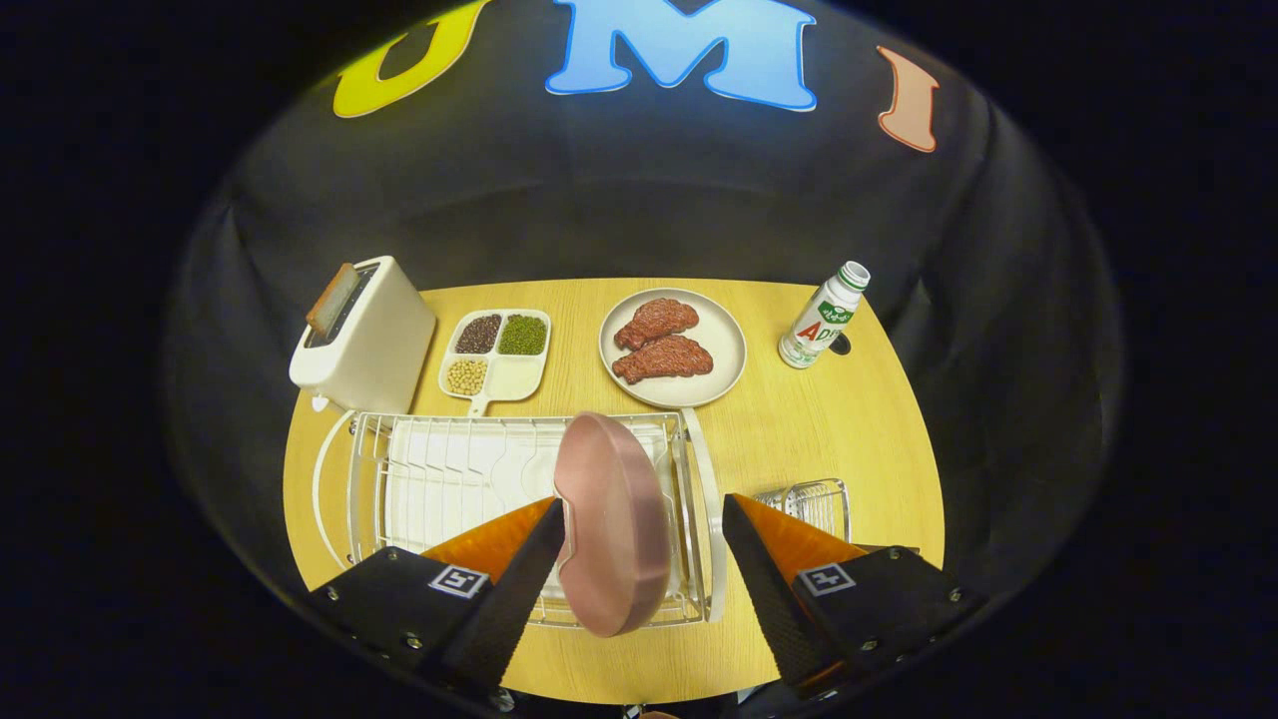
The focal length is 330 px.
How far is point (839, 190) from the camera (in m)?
0.374
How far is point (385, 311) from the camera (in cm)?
30.8
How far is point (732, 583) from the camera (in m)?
0.287
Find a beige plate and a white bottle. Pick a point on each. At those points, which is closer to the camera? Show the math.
Beige plate: pixel (722, 371), depth ≈ 42.9 cm
White bottle: pixel (823, 318), depth ≈ 35.6 cm
Comparison: 35.6 < 42.9
Answer: white bottle
